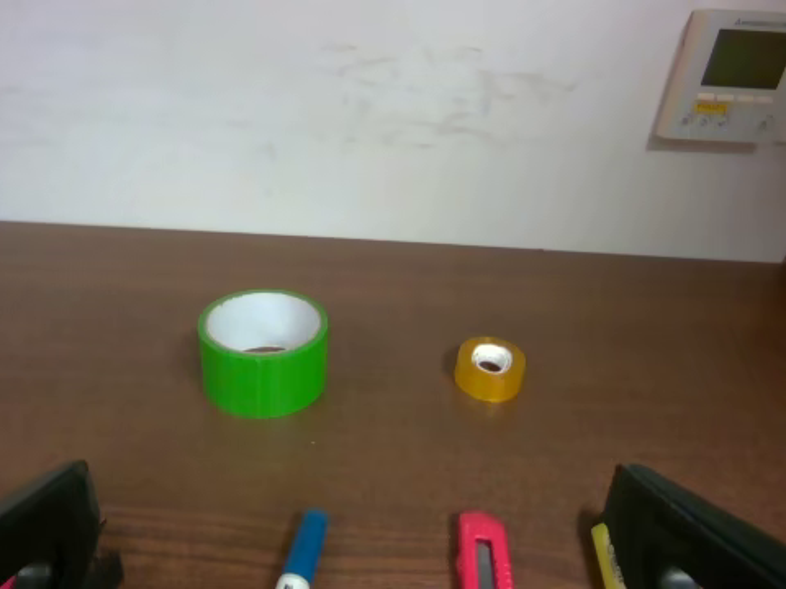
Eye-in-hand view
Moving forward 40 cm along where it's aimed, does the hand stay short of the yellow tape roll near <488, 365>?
No
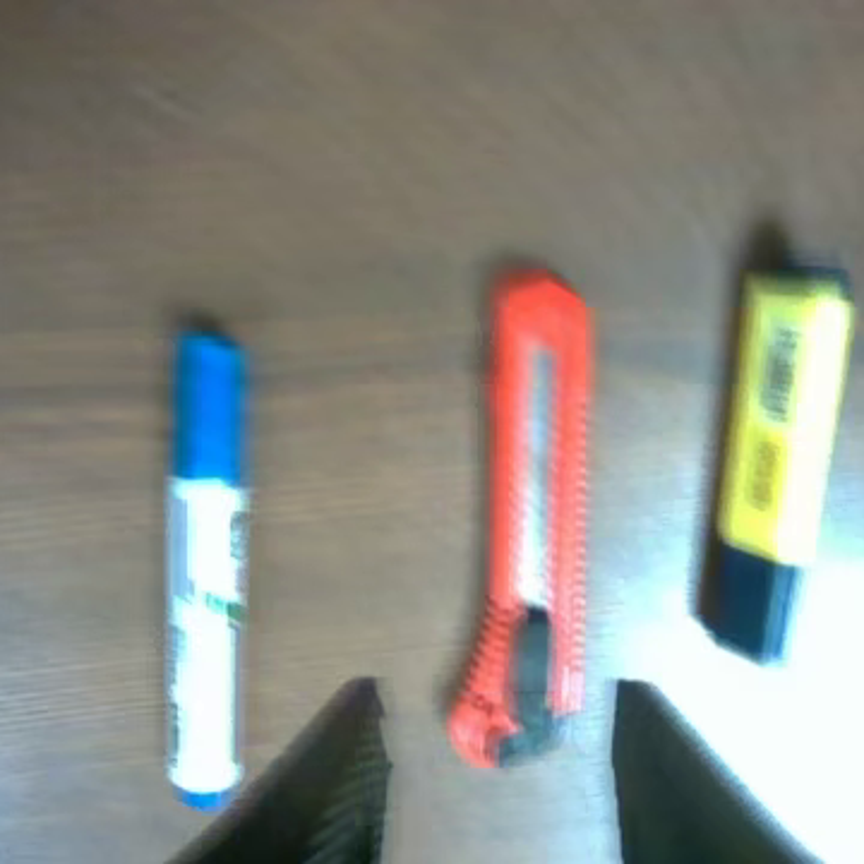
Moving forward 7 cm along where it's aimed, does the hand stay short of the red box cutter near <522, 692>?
Yes
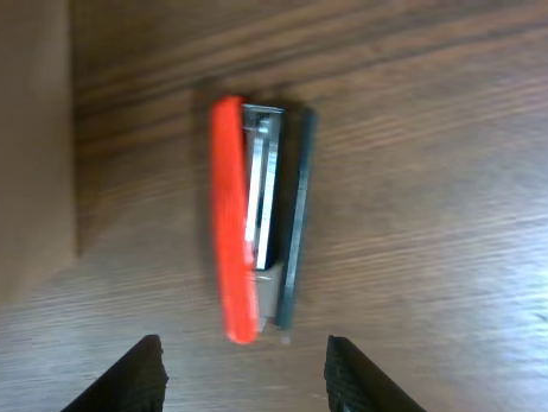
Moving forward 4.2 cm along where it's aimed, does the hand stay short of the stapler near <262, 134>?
Yes
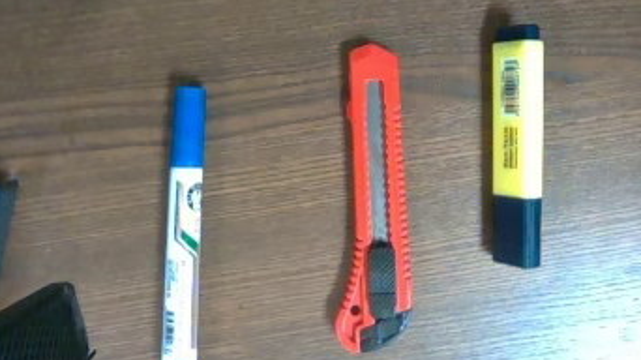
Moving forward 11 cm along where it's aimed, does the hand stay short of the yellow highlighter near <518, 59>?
Yes
